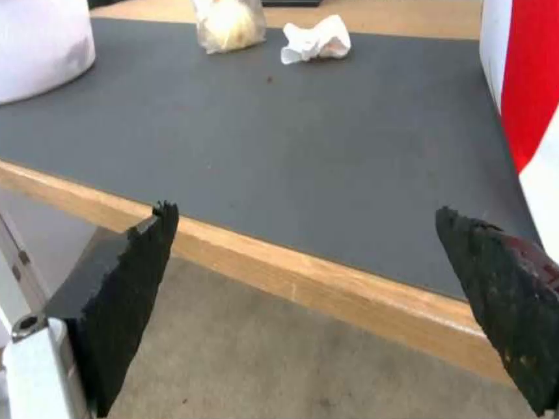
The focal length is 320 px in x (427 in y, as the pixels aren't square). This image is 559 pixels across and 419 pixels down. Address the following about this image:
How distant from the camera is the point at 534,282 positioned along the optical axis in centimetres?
7.7

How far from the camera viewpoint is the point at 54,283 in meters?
1.195

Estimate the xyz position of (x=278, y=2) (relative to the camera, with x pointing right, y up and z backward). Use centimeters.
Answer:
(-0.2, 33.5, -68.3)

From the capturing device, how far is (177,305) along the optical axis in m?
1.169

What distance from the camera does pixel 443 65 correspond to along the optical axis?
388mm

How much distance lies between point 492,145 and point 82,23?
495 mm

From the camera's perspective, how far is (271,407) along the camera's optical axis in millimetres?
907

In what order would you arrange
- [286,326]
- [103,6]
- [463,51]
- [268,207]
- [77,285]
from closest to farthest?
[77,285], [268,207], [463,51], [103,6], [286,326]

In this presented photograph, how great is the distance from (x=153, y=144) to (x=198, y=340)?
87.0 centimetres

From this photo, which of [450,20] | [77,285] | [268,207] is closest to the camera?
[77,285]

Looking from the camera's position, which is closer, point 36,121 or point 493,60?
point 493,60

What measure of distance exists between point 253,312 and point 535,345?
1092mm

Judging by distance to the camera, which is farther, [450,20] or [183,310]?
[183,310]

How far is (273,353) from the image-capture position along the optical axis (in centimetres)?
101.6

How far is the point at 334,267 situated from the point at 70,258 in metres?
1.380

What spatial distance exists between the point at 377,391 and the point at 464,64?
0.751 metres

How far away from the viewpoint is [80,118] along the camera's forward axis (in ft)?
1.146

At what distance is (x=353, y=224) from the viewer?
0.215 metres

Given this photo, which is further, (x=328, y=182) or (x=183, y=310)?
(x=183, y=310)

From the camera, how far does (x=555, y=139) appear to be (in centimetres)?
16.8

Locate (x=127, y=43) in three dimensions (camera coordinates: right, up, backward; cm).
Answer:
(-24.9, 20.5, -52.4)

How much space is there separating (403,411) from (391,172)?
809mm

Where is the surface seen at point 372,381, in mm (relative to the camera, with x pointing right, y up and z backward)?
(278, -385, -931)
